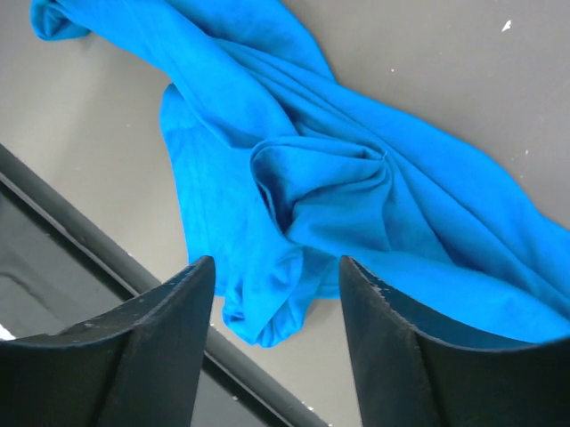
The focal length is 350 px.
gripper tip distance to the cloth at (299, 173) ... 0.075 m
